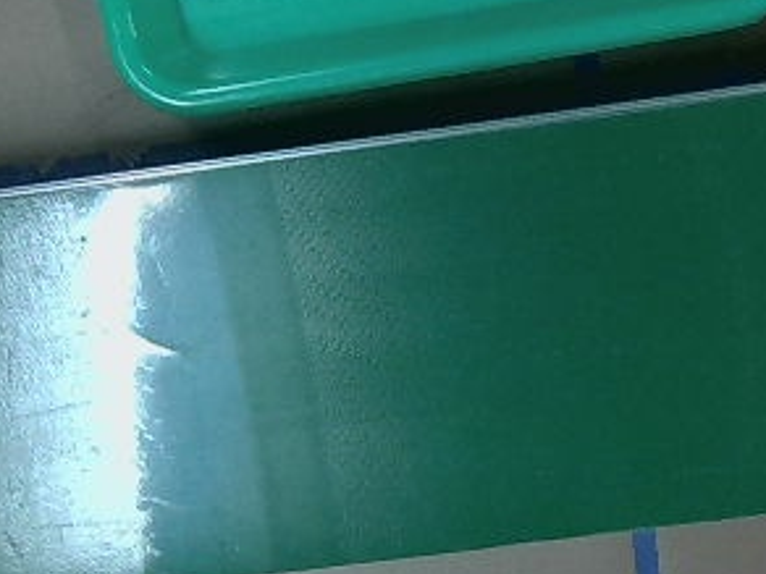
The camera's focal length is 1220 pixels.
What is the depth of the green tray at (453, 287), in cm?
43.6
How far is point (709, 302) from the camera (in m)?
0.416
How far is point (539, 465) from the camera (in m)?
0.432
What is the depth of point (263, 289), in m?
0.419
